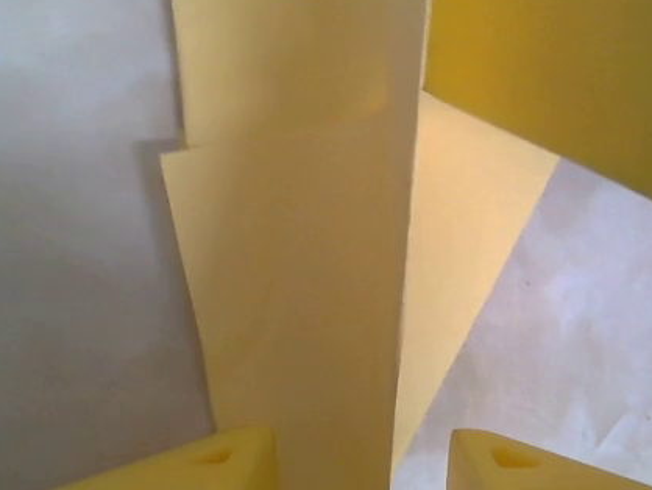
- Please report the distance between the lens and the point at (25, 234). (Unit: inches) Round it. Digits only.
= 3
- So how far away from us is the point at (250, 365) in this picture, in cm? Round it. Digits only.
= 10
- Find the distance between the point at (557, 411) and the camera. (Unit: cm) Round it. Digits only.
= 14
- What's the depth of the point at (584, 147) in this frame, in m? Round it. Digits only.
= 0.06
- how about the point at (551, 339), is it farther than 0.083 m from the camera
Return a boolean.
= true
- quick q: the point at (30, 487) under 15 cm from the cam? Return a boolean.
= true
